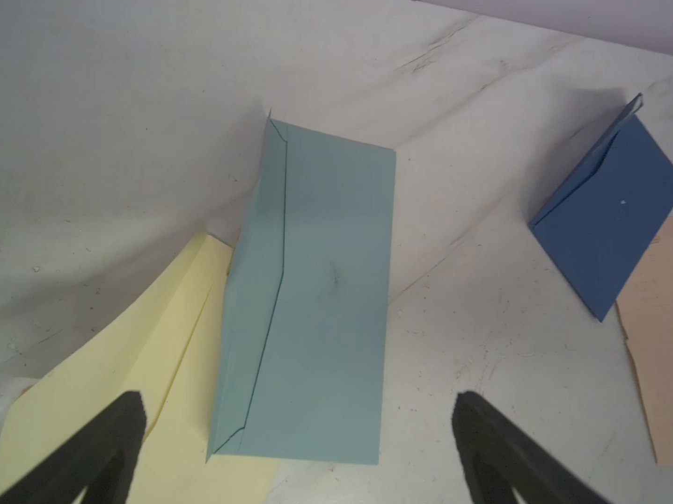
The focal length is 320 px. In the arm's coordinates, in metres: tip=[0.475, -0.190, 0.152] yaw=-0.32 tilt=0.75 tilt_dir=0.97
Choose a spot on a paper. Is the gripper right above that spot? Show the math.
Paper: at (596, 225)
Where the gripper would land: (257, 357)
Error right in the picture ≈ 0.333 m
Error up in the picture ≈ 0.107 m
Picture right, in the arm's axes = (cos(yaw), sin(yaw)) = (cos(-0.32), sin(-0.32)) = (0.949, -0.315)
Picture up, in the arm's axes = (-sin(yaw), cos(yaw)) = (0.315, 0.949)
Move = error right · picture right + error up · picture up = 0.333 · (0.949, -0.315) + 0.107 · (0.315, 0.949) = (0.350, -0.003) m
Goal = tip + move = (0.475, -0.190) + (0.350, -0.003) = (0.825, -0.193) m
Length of the move = √(0.350² + (-0.003)²) = 0.350 m
Lined up (within 0.02 m)? 0.350 ≥ 0.02, so no
